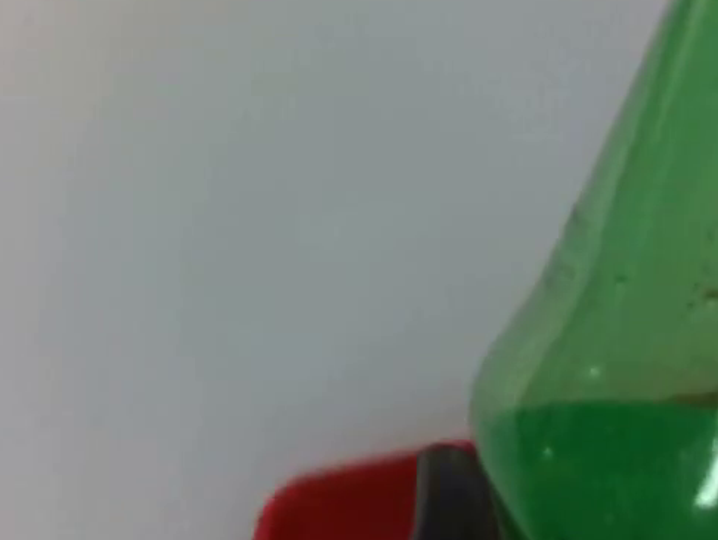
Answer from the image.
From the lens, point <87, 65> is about 44.3 cm away.
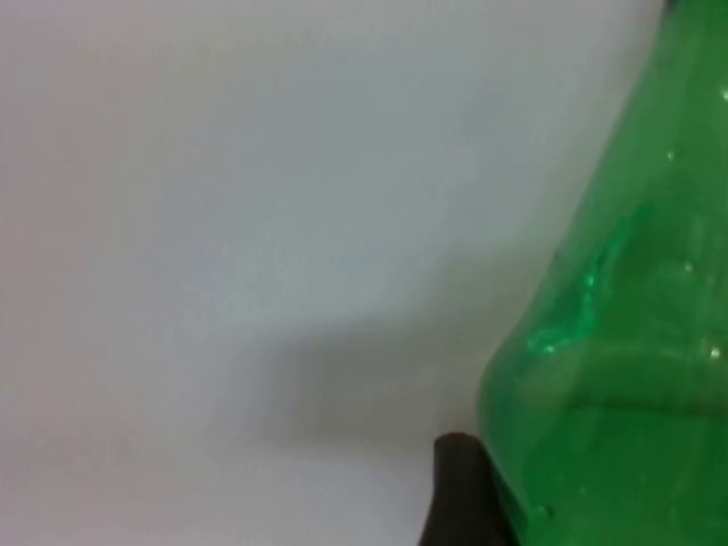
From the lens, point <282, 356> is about 11.9 cm away.
